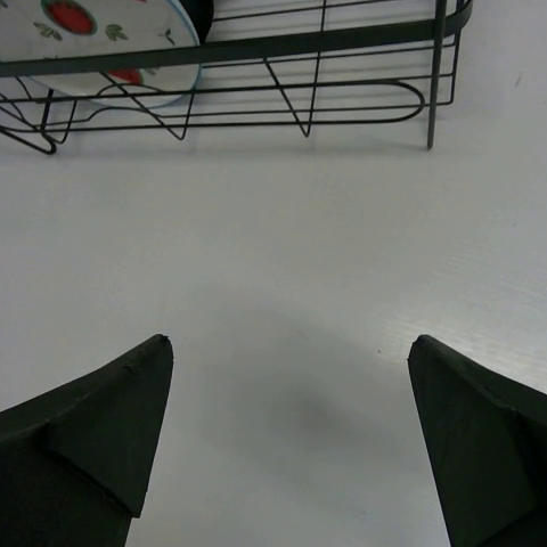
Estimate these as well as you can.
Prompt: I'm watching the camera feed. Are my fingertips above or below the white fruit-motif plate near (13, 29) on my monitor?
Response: Below.

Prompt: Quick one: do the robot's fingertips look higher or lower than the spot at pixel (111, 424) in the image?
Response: Higher.

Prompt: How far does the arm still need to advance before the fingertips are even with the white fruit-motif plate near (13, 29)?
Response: 32.5 centimeters.

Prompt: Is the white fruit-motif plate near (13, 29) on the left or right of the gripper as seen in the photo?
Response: Left.

